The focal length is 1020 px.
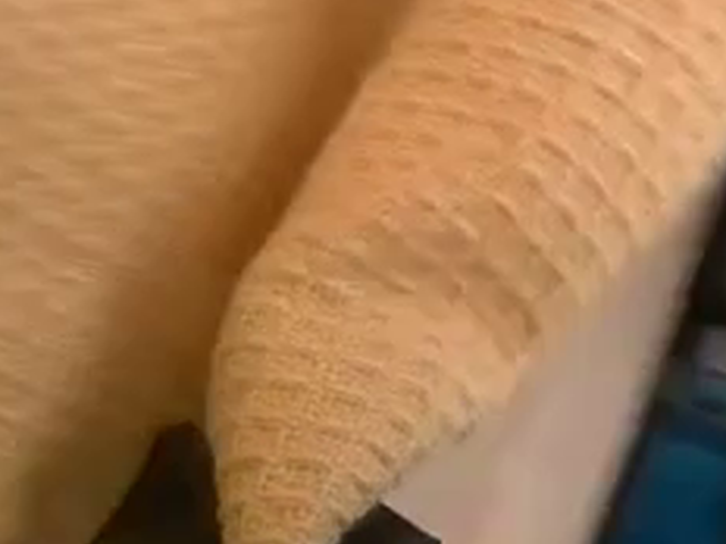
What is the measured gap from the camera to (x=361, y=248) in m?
0.095

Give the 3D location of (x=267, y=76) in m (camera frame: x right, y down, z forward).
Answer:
(-0.011, -0.022, 0.113)

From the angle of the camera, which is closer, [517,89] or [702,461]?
[517,89]

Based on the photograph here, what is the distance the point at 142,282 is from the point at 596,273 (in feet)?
0.143

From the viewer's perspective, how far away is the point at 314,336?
0.092 meters

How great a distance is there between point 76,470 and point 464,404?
1.55 inches

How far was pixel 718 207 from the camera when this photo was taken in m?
0.235

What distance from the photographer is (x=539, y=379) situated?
0.609ft

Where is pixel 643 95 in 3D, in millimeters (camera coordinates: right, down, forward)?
(24, -16, 100)

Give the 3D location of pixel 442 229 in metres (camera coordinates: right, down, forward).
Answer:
(0.007, -0.004, 0.095)

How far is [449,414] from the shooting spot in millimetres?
94

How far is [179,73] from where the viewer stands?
10.3cm

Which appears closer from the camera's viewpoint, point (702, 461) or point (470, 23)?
point (470, 23)

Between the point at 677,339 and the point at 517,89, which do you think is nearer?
the point at 517,89

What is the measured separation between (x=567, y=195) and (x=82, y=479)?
5.5cm

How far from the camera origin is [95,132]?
0.313ft

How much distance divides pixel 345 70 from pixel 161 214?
3.2cm

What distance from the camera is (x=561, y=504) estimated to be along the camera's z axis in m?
0.205

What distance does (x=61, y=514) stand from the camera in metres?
0.101

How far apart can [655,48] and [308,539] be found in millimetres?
56

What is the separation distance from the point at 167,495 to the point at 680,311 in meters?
0.171
